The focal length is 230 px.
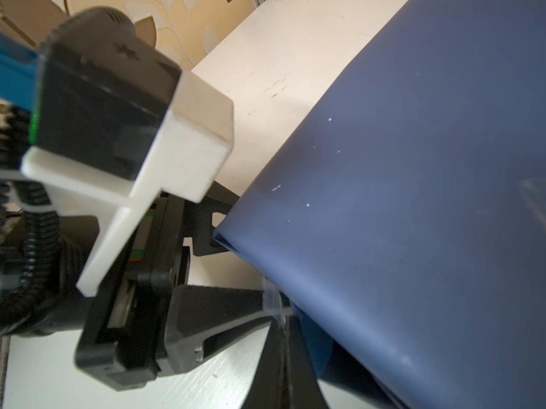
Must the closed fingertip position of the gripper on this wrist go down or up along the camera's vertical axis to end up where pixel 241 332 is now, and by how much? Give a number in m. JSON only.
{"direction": "down", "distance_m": 0.023}

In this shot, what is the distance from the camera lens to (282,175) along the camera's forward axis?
0.116 metres

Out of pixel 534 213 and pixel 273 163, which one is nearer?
pixel 534 213

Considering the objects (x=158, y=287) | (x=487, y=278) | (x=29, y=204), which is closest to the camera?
(x=487, y=278)

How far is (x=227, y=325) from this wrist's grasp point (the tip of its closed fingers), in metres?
0.031

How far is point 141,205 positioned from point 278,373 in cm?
6.4

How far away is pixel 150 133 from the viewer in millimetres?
63

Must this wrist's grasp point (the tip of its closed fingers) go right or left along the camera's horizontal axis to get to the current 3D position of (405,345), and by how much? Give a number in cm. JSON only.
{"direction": "right", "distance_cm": 3.5}

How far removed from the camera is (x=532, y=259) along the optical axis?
6.1 cm

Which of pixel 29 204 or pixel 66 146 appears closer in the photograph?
pixel 66 146

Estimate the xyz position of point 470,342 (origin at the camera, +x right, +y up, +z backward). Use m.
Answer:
(0.054, -0.035, -0.060)

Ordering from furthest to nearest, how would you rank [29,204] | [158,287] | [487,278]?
[158,287], [29,204], [487,278]

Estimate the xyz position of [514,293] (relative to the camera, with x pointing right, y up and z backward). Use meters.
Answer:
(0.066, -0.023, -0.059)

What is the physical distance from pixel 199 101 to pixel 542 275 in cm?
10.8

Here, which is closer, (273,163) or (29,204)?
(29,204)

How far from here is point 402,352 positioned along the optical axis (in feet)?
0.217

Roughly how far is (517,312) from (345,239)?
0.049 m

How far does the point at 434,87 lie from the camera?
0.099 metres

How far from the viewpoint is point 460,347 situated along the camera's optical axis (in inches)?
2.38

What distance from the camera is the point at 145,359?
10.3cm

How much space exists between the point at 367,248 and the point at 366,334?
0.026m

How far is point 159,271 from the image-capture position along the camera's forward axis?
0.351 ft

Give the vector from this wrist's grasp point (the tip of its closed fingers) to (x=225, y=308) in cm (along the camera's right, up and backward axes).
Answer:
(-2.6, 0.2, -1.5)

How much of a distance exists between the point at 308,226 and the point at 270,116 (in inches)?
9.07

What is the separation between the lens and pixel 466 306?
0.063 metres

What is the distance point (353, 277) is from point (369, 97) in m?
0.086

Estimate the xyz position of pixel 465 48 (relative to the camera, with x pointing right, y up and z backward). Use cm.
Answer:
(9.1, 6.9, -10.1)
